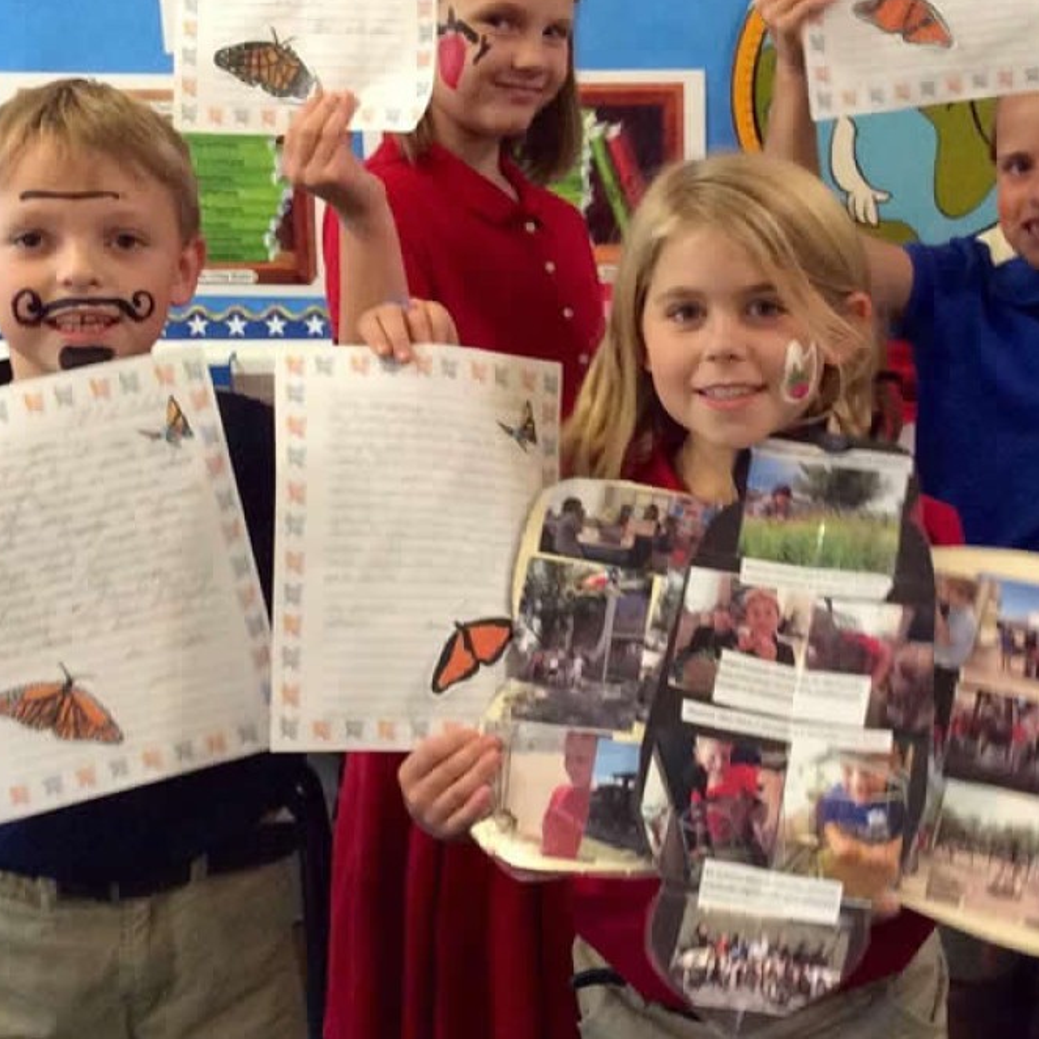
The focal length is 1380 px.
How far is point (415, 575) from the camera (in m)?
1.007
